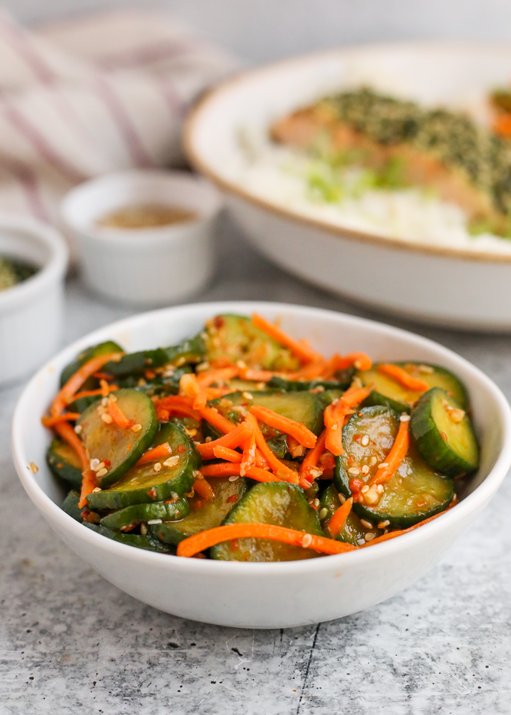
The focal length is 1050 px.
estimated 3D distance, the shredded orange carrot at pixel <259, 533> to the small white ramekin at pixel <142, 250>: 208 millimetres
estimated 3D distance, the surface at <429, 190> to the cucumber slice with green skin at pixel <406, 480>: 217 millimetres
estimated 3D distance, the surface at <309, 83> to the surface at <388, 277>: 225 millimetres
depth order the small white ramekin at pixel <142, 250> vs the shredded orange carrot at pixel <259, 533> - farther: The small white ramekin
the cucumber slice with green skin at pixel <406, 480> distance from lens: 310 millimetres
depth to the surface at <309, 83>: 595 millimetres
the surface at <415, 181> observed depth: 503 millimetres
